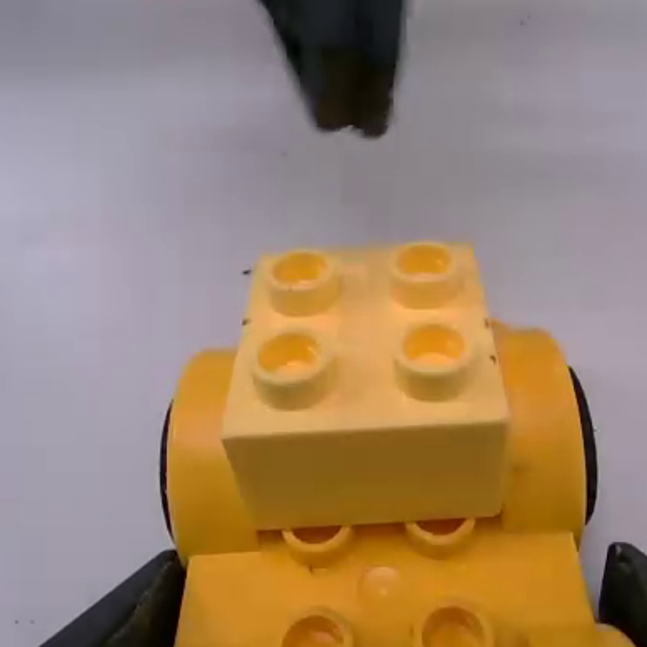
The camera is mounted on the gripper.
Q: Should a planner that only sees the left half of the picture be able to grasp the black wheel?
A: No.
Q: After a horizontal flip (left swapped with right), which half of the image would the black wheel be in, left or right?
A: Left.
